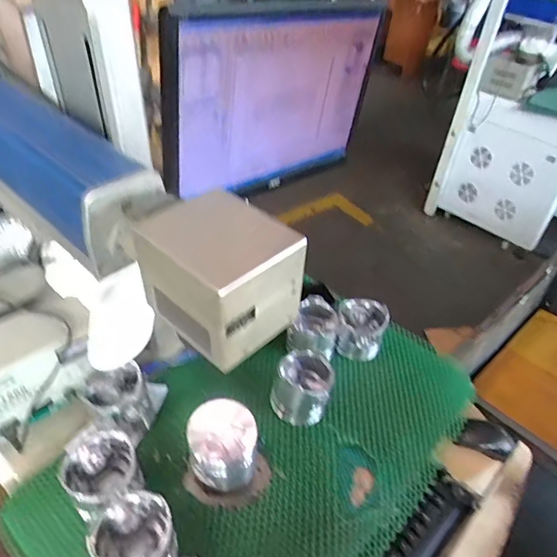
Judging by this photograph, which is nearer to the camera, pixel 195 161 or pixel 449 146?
pixel 195 161

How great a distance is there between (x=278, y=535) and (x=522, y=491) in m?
0.431

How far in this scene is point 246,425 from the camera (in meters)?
0.600

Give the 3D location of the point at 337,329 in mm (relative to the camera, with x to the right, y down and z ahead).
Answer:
(106, 93, 813)

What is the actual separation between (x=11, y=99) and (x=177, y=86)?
0.199m

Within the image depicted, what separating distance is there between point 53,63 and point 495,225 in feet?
7.591

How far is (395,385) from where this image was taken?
0.806 meters

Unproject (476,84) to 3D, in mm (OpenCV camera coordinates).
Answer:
(967, -943, 2210)

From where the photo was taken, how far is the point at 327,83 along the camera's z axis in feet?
2.603

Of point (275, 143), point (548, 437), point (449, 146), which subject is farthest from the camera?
point (449, 146)

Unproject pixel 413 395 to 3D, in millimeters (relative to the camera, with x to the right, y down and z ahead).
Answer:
(241, 209, 799)

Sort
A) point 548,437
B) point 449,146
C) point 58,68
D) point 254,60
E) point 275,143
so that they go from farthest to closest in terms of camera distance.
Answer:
point 449,146 > point 548,437 > point 275,143 > point 254,60 > point 58,68

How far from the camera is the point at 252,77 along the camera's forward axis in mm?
665

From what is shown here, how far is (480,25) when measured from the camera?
2121mm

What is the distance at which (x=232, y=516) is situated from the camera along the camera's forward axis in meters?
0.601

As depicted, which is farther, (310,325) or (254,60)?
(310,325)

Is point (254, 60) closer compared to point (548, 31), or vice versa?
point (254, 60)

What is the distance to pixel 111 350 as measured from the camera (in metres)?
0.673

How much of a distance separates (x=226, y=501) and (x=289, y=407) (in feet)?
0.540

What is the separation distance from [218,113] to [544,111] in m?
1.782

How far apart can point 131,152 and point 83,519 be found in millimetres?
486

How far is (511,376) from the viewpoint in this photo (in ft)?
3.851

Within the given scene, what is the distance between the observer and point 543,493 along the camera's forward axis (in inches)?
32.31
